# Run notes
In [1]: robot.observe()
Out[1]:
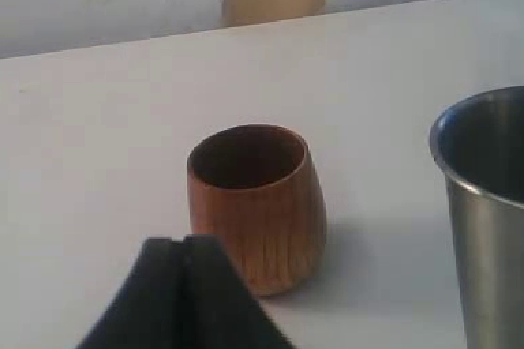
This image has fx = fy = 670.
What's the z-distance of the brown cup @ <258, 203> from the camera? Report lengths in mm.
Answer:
322
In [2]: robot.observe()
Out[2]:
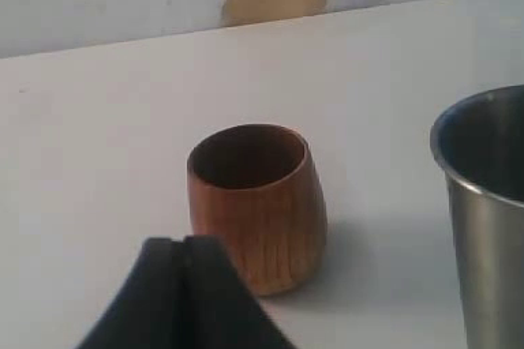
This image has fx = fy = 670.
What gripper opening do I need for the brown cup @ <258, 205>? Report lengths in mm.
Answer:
69
